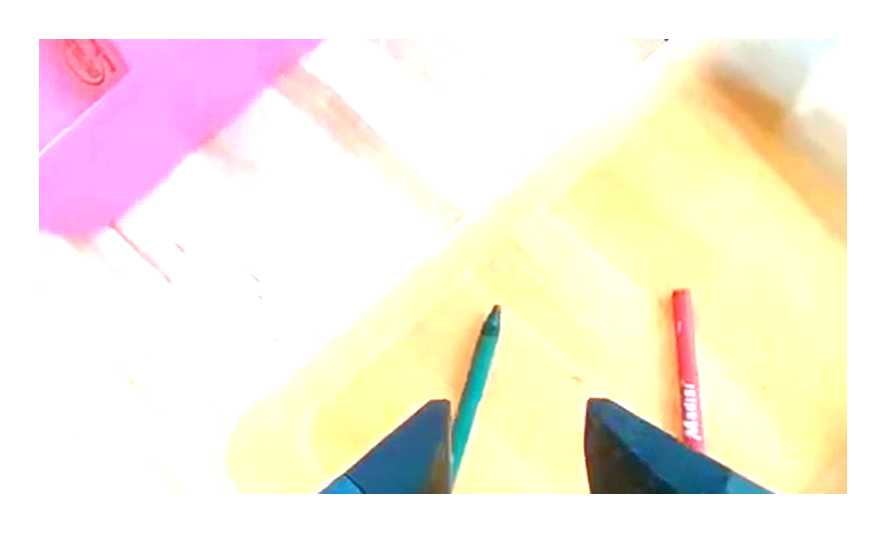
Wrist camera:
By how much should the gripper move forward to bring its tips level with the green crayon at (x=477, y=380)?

12.5 cm

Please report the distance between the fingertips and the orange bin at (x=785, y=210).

21.5 cm

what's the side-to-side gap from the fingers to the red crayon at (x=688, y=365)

right 8.2 cm

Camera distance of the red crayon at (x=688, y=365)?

25.0 cm

